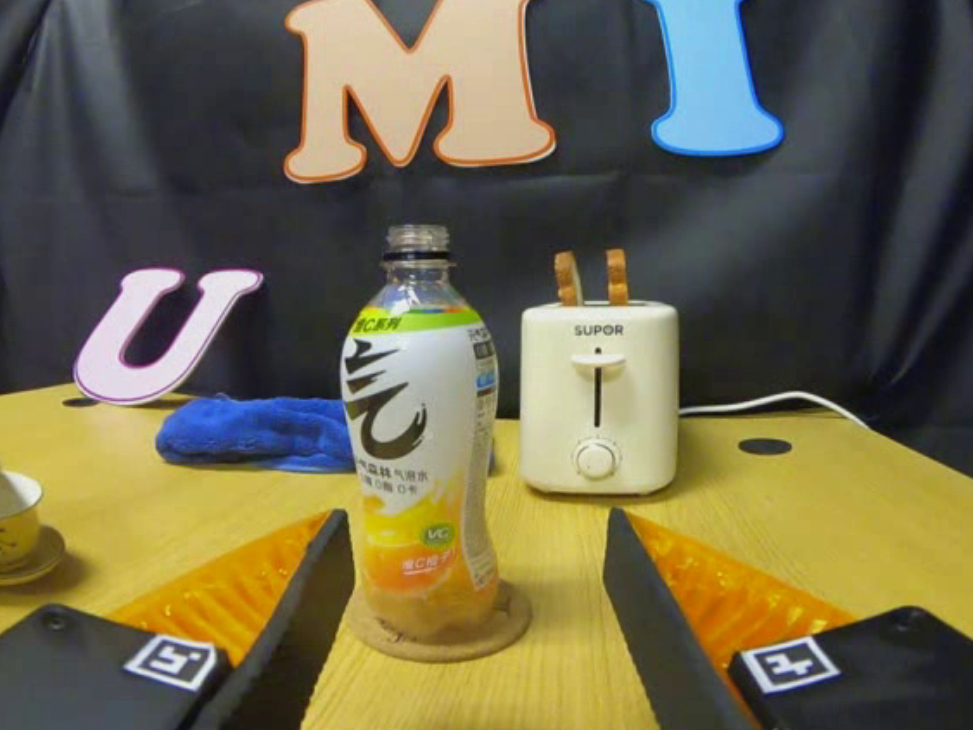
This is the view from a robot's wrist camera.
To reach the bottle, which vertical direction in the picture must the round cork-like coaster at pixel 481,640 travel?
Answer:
Up.
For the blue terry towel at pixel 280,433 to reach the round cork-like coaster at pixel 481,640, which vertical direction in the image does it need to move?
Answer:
Down.
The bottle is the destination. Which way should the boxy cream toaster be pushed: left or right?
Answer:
Left.
